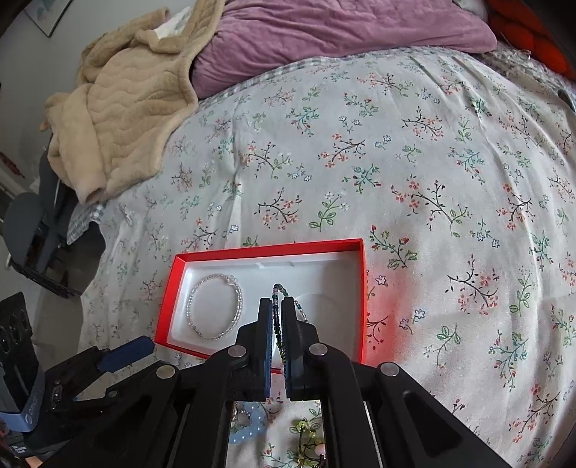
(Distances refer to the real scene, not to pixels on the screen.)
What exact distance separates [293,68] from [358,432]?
1.691 feet

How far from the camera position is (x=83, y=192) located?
489 mm

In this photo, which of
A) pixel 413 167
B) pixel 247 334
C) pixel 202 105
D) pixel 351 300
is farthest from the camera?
pixel 202 105

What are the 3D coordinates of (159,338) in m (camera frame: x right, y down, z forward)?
(-0.122, 0.099, 0.180)

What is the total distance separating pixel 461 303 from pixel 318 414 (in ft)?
0.510

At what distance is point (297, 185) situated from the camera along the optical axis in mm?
279

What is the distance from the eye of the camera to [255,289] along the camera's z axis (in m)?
0.196

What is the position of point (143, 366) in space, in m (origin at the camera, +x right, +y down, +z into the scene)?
(-0.189, 0.171, 0.222)

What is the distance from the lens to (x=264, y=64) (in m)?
0.444

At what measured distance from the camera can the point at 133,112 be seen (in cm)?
48.2

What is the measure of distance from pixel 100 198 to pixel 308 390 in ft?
2.709

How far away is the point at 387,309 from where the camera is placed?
179 mm

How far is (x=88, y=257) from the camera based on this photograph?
2.096 feet

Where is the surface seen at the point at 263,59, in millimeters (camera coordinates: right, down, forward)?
(-52, -418, 435)

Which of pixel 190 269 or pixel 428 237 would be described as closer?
pixel 428 237

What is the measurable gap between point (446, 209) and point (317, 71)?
1.049 feet

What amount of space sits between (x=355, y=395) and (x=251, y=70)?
613mm

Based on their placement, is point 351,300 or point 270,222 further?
point 270,222

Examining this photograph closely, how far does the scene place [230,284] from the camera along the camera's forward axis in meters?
0.205

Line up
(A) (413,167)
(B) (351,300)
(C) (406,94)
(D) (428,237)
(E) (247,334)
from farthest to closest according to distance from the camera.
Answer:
(C) (406,94)
(A) (413,167)
(D) (428,237)
(B) (351,300)
(E) (247,334)

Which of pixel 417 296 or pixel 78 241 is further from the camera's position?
pixel 78 241

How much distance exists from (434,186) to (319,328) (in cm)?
18.5

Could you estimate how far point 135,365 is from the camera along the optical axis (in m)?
0.228
